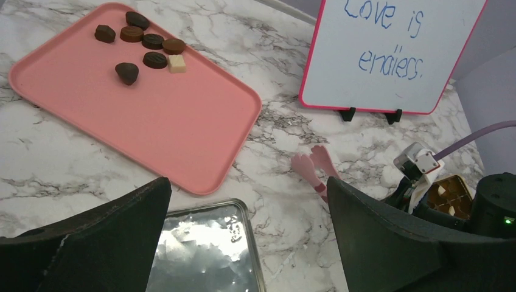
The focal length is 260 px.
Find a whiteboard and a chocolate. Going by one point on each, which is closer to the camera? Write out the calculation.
Whiteboard: pixel (387, 44), depth: about 51.6 cm
Chocolate: pixel (154, 59), depth: about 41.5 cm
Compare the depths: 41.5 < 51.6
Answer: chocolate
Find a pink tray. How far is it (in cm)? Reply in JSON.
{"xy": [176, 120], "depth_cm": 40.7}
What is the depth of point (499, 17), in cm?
68.1
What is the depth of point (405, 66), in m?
0.561
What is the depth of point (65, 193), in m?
0.313
